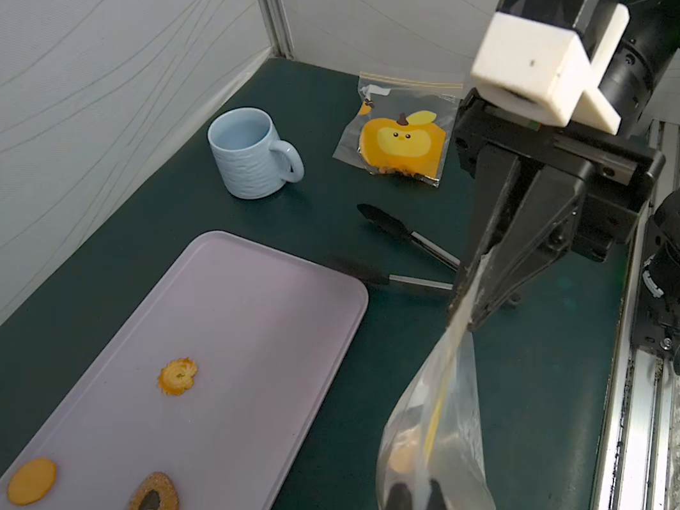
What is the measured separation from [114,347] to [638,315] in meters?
0.628

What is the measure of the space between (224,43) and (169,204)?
1.033 feet

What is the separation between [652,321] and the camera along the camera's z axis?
450 millimetres

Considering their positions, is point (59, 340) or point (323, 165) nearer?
point (59, 340)

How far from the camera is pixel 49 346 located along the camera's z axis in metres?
0.591

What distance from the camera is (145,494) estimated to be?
459mm

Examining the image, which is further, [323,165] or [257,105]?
[257,105]

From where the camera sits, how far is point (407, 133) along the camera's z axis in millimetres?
652

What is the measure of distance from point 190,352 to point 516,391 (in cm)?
38.2

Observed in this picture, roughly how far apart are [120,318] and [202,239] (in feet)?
0.442

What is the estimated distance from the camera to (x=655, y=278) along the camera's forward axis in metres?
0.456

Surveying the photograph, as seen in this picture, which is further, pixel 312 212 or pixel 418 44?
pixel 418 44

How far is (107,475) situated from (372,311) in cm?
31.6

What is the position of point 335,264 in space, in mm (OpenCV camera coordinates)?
(-1, 12, 579)

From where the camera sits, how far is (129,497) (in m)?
0.465

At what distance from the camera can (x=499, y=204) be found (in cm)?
19.7

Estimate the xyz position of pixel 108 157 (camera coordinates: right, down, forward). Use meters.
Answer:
(-0.328, -0.133, 0.702)

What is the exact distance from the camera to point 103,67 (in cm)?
65.9

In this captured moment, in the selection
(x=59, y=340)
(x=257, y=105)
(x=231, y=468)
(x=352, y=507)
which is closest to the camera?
(x=352, y=507)

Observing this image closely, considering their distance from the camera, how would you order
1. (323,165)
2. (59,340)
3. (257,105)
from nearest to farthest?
1. (59,340)
2. (323,165)
3. (257,105)

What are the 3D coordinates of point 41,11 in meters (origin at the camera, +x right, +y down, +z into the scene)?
(-0.341, -0.267, 0.580)

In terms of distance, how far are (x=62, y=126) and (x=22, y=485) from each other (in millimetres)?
403

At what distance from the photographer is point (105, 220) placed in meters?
0.727
